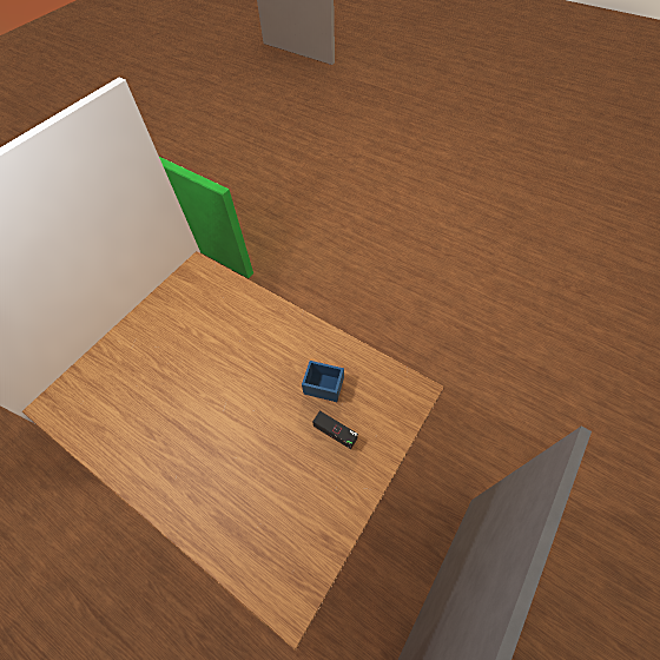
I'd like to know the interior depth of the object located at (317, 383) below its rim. 51 mm.
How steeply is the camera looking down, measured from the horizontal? 58 deg.
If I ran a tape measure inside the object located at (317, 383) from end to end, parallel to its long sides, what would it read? 73 mm.
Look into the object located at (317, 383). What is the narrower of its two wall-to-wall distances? 54 mm.
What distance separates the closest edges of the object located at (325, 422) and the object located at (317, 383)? 42 mm.
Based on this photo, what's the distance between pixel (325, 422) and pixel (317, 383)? 115 mm.
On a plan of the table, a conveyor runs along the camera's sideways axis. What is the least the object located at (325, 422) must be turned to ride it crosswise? 55 deg.
